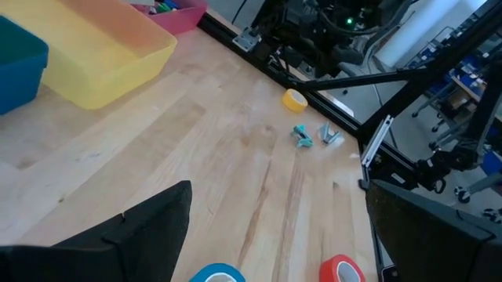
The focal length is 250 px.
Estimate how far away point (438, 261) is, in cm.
6.9
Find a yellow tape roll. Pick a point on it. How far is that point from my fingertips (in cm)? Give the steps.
Where the fingertips would meet: at (276, 188), depth ≈ 11.0 cm
Yellow tape roll: at (293, 99), depth ≈ 60.9 cm
Ahead = object depth - fingertip depth = 60.9 - 11.0 = 49.9 cm
Right of the fingertips ≈ 8.7 cm
Down from the fingertips ≈ -12.7 cm
Total distance = √(ahead² + right² + down²) = √(49.9² + 8.7² + (-12.7)²) = 52.2 cm
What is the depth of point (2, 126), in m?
0.255
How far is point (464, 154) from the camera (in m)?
0.662
